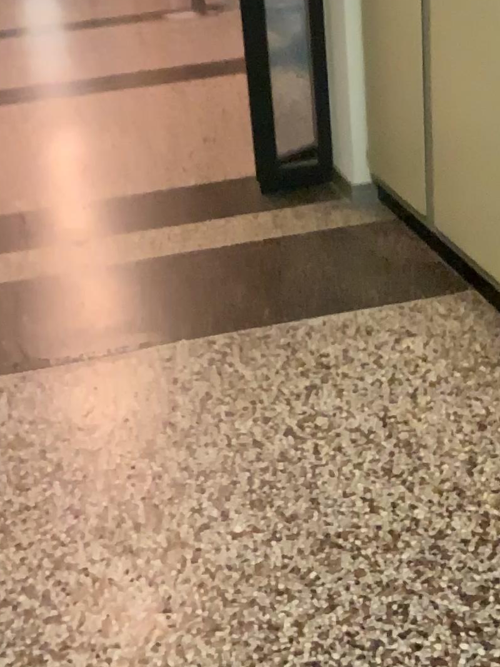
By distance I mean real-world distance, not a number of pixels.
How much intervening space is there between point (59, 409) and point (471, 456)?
1.13 meters

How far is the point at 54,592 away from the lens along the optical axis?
217cm

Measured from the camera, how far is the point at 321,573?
215 cm

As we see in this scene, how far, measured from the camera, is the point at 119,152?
484 cm

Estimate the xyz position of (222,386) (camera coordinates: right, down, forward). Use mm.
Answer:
(-77, 147, 2853)

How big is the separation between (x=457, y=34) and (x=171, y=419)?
1402 mm

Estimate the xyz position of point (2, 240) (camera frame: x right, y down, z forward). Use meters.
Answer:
(-0.99, -0.37, 4.00)

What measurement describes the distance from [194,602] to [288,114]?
2718 millimetres

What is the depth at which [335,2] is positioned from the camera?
3.85 meters

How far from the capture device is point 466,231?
3.21 m

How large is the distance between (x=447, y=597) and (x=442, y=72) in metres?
1.71

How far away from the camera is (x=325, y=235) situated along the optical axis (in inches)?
147

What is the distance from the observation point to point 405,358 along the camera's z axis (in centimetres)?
288

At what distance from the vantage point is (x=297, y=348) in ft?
9.84

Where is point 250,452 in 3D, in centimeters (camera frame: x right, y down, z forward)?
(0, 29, 256)

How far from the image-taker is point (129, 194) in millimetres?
4334
